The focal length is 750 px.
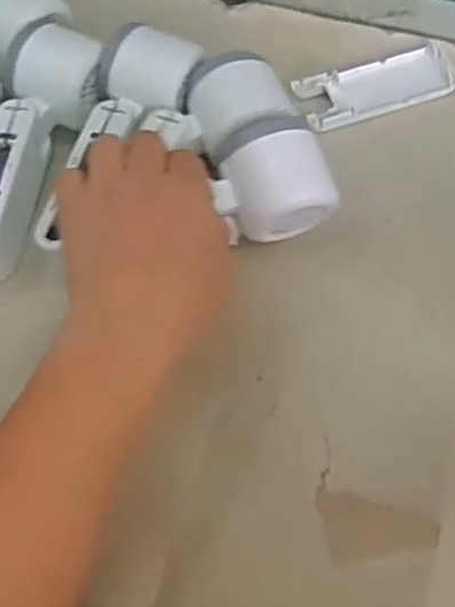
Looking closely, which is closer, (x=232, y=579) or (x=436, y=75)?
(x=232, y=579)

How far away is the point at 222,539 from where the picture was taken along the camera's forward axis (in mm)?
366

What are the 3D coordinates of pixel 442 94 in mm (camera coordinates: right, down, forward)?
(142, -137, 479)

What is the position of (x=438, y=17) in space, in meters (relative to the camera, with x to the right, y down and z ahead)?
(0.150, -0.202, 0.511)

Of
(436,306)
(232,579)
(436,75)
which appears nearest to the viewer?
(232,579)

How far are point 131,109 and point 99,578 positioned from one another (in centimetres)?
25.6

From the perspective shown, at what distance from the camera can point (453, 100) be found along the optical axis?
478mm

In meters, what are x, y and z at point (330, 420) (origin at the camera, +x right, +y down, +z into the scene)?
(0.053, 0.059, 0.388)

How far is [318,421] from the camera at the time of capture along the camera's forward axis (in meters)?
0.39

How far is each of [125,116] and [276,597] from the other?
271mm

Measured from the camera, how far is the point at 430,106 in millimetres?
476

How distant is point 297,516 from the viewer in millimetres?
370

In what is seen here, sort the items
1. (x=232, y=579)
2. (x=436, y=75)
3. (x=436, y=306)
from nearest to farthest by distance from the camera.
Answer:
(x=232, y=579) < (x=436, y=306) < (x=436, y=75)

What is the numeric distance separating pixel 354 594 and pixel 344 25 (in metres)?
0.37

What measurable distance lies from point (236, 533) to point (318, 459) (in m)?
0.05

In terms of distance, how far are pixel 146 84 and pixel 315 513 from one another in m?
0.27

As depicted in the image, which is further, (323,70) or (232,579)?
(323,70)

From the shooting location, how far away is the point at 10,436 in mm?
312

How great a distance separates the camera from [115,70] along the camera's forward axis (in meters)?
0.45

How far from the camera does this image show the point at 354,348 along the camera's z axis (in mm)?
408

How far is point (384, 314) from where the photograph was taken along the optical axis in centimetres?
41.7

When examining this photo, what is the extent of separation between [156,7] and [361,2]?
14.7cm

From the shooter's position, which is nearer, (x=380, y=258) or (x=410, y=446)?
(x=410, y=446)
